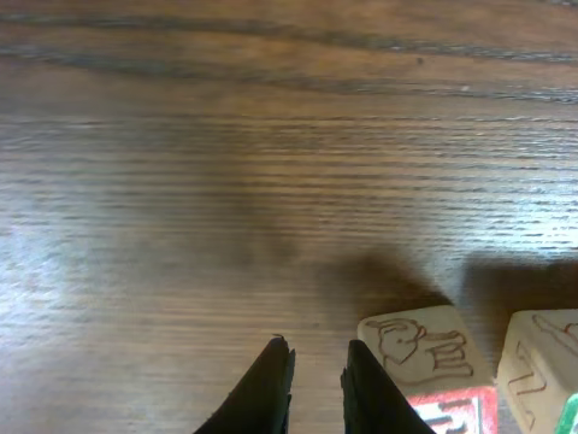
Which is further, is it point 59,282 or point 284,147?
point 59,282

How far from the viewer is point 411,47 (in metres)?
0.086

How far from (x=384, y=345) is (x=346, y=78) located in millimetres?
69

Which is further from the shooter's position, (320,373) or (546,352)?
(320,373)

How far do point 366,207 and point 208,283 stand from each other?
0.051m

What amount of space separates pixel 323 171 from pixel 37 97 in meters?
0.070

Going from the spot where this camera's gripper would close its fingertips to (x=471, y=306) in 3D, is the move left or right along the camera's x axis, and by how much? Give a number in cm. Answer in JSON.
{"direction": "right", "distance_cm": 4.8}

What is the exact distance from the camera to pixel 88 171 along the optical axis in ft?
0.339

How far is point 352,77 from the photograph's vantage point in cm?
8.9

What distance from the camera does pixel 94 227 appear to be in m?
0.110

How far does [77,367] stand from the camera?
0.434 feet

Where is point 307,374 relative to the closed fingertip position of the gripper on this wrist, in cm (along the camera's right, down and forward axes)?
(0.0, 1.7, 3.4)

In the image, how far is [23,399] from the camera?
14.0cm

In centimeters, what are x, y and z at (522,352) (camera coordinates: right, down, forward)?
(6.5, 3.8, 10.5)

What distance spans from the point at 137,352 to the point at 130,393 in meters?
0.019

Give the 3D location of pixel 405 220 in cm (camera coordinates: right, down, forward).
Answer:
(3.1, 0.1, 10.3)

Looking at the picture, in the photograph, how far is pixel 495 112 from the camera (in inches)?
3.54

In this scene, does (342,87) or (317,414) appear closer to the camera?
(342,87)

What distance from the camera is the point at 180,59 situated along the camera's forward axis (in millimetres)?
90

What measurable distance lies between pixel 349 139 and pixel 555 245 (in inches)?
2.59

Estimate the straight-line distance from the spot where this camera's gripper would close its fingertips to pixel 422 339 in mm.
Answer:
30

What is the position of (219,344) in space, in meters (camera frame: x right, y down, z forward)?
(-0.022, 0.040, 0.125)

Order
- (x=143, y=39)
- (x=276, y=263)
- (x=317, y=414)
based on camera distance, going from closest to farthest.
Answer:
(x=143, y=39) → (x=276, y=263) → (x=317, y=414)

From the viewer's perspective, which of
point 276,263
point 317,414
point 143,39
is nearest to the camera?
point 143,39

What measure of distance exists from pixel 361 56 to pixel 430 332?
0.240ft

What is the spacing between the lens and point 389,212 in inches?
4.05

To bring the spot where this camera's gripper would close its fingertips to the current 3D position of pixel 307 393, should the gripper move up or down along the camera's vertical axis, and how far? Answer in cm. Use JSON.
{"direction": "down", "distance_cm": 2.5}
